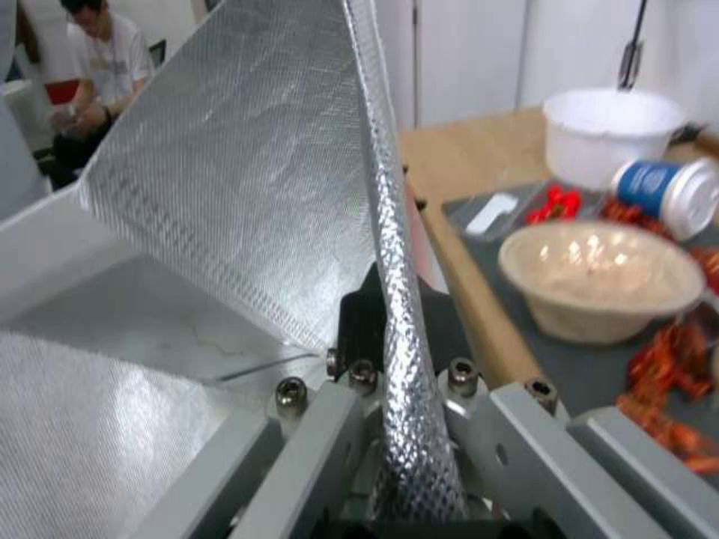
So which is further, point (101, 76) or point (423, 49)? point (101, 76)
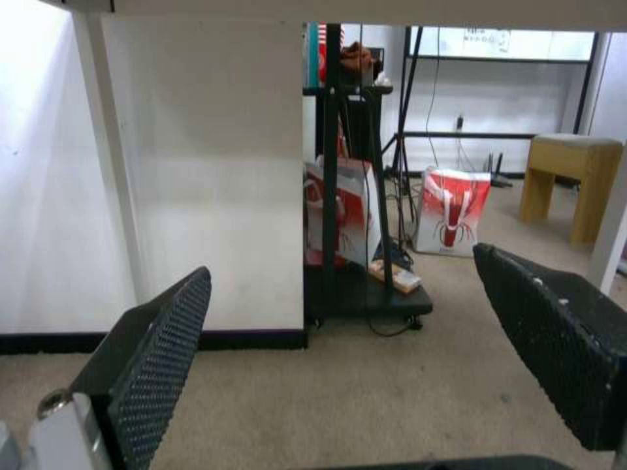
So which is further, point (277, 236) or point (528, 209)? point (528, 209)
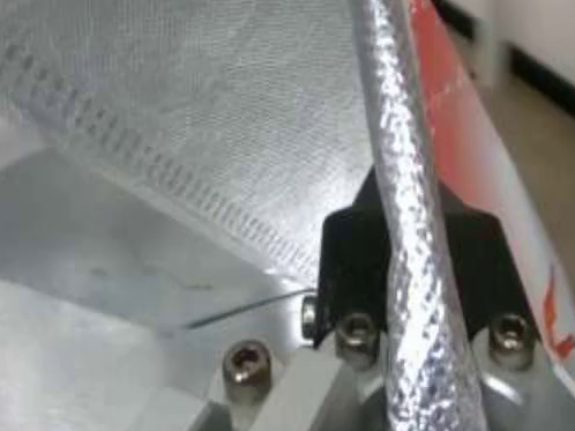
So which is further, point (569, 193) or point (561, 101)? point (561, 101)
